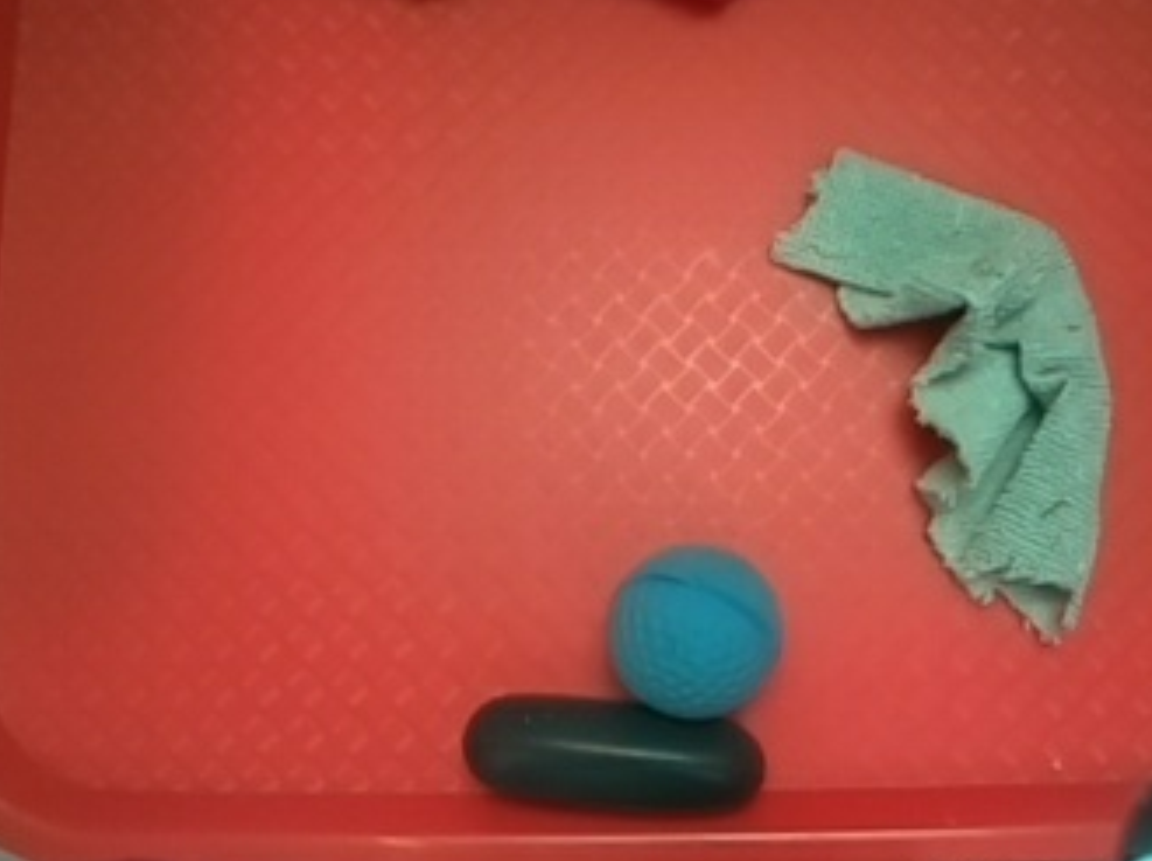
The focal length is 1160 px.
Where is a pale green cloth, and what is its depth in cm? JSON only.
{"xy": [992, 393], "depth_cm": 28.2}
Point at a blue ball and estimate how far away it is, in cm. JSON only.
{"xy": [691, 635], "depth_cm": 26.5}
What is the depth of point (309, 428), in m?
0.293
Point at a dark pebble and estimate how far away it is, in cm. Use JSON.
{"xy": [618, 754], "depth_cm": 26.8}
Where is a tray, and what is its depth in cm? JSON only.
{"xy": [302, 379], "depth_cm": 29.5}
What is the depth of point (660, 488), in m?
0.294
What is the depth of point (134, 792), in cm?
28.4
